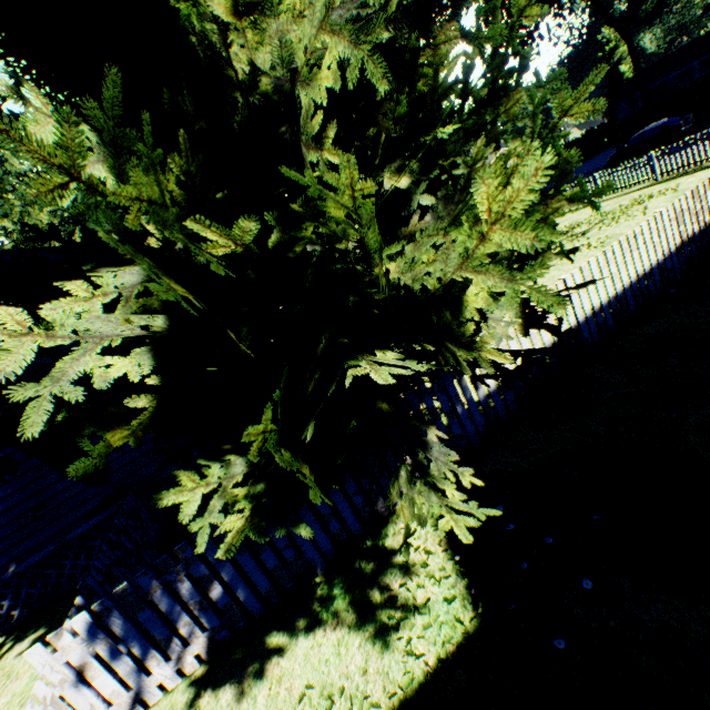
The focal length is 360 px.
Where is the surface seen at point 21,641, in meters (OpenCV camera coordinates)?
(-6.24, 5.37, 6.64)

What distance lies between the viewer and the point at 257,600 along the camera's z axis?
4422 mm

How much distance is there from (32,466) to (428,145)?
9.26 meters

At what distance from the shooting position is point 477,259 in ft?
10.0

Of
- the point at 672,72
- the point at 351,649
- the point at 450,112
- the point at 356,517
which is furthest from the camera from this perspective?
the point at 672,72

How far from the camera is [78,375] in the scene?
2.86 meters

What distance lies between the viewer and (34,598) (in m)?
7.44

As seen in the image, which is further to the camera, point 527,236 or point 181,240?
point 181,240

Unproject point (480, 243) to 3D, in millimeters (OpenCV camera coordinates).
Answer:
(835, -740, 2355)

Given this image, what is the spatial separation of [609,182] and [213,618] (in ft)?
19.9

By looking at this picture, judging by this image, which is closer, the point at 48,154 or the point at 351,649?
the point at 48,154

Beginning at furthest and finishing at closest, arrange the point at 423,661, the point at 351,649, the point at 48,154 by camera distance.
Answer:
the point at 351,649
the point at 423,661
the point at 48,154

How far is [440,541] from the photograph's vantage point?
14.1 ft

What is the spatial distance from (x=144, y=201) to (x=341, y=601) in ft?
14.7

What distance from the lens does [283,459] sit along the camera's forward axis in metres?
2.43

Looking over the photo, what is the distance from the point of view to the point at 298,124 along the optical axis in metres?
3.84

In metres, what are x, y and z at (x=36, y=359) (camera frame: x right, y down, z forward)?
(-6.36, 0.10, 7.08)

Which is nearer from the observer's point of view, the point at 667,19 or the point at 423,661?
the point at 423,661

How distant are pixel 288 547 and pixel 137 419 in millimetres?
2671

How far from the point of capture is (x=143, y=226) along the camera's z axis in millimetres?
2178

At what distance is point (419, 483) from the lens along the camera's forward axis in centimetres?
333

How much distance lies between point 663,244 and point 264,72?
7.87 metres

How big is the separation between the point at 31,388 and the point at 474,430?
17.0 ft
